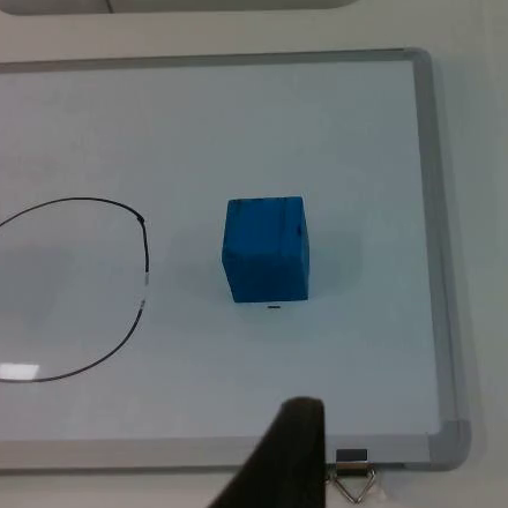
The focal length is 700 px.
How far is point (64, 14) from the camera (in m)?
0.76
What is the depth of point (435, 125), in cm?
56.8
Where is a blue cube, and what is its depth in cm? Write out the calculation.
Position in the image: (267, 249)
Opposite edges: (263, 197), (267, 301)
Span in the image = √((267 - 263)² + (301 - 197)²) = 104 px
Physical span ≈ 6.7 cm
Depth = focal length × physical span / span in the image = 700 × 6.7 / 104 = 45.1 cm
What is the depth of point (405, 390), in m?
0.42
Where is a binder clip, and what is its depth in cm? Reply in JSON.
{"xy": [352, 478], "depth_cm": 39.0}
